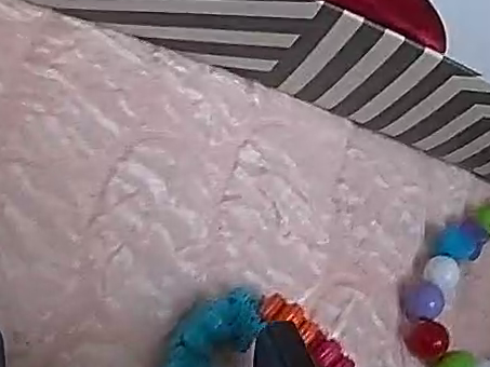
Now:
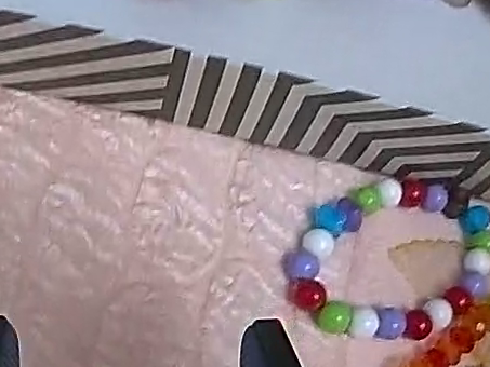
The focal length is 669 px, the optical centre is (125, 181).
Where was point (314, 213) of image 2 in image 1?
[438, 233]
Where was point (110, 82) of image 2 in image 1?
[214, 28]
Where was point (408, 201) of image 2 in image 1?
out of view
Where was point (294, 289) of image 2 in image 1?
[411, 328]
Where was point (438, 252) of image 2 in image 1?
out of view
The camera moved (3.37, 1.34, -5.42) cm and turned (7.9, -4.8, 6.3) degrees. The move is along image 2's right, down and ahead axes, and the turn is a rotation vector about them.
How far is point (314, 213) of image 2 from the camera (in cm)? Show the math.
In image 1: (438, 233)
Lens distortion: too large to triangulate
Depth ≈ 20.3 cm
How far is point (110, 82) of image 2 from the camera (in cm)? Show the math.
In image 1: (214, 28)
Lens distortion: too large to triangulate
Depth ≈ 20.1 cm
